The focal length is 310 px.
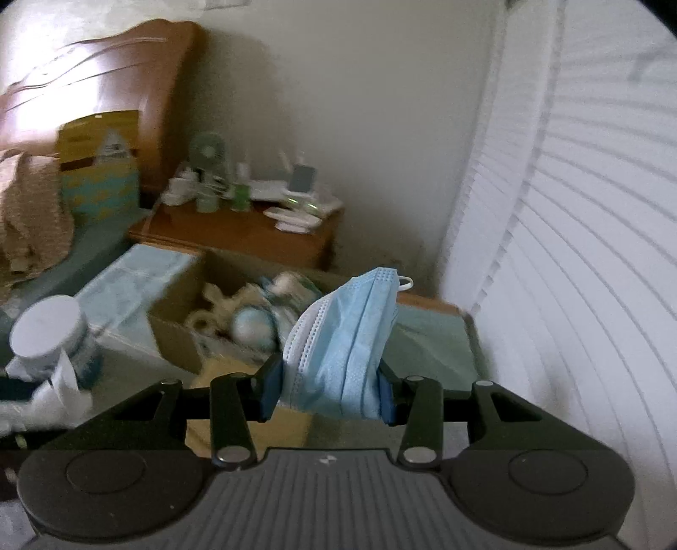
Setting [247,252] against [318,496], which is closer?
[318,496]

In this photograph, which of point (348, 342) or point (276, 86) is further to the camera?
point (276, 86)

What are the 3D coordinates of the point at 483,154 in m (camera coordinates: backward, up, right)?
(-0.658, 0.335, 0.382)

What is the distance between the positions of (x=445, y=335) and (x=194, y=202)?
0.761 meters

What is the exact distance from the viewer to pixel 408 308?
442 millimetres

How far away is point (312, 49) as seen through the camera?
0.710 m

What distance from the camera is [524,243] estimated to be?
1.113 feet

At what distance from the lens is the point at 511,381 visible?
0.295m

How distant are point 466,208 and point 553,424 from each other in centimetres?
79.8

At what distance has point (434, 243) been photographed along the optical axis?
0.943 metres

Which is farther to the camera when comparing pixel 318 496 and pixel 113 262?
pixel 113 262

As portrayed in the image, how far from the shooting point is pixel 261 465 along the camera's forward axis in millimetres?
53

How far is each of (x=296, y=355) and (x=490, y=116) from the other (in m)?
0.796

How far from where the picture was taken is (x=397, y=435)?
10.65 inches

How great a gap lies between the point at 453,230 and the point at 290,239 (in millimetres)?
467

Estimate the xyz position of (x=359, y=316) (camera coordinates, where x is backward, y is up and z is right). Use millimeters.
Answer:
(-133, -11, 13)

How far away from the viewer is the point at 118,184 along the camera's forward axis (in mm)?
706

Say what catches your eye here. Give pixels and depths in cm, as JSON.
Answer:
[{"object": "blue mask", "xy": [347, 343], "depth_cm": 12.5}]
